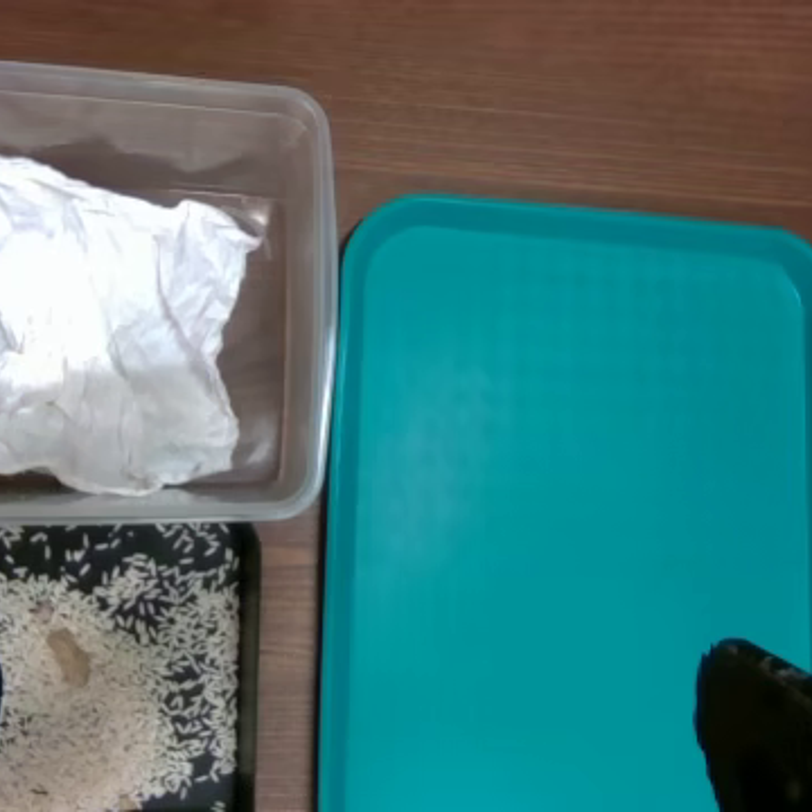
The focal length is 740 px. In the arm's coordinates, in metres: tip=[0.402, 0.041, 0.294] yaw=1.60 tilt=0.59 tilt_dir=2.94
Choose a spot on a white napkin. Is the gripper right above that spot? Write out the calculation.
White napkin: at (82, 289)
Where the gripper would land: (265, 536)
Error right in the picture ≈ -0.095 m
Error up in the picture ≈ 0.124 m
Picture right, in the arm's axes = (cos(yaw), sin(yaw)) = (cos(1.60), sin(1.60)) = (-0.029, 1.000)
Picture up, in the arm's axes = (-sin(yaw), cos(yaw)) = (-1.000, -0.029)
Move = error right × picture right + error up × picture up = -0.095 × (-0.029, 1.000) + 0.124 × (-1.000, -0.029) = (-0.121, -0.099) m
New position = tip + move = (0.402, 0.041) + (-0.121, -0.099) = (0.281, -0.058) m
Length of the move = √((-0.121)² + (-0.099)²) = 0.156 m
Lined up (within 0.02 m)? 0.156 ≥ 0.02, so no
